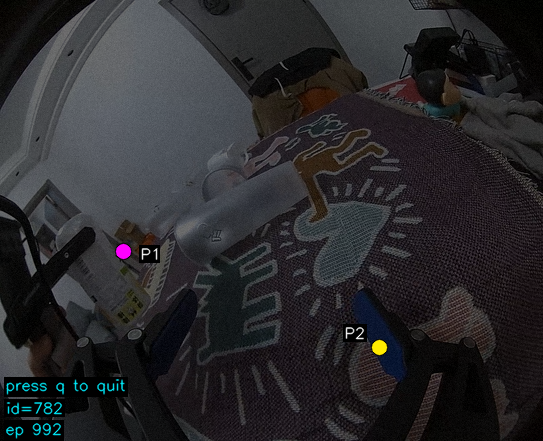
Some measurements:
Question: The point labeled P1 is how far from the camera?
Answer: 230.6 cm

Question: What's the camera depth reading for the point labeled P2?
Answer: 7.4 cm

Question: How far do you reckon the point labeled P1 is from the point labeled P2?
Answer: 307.5 cm

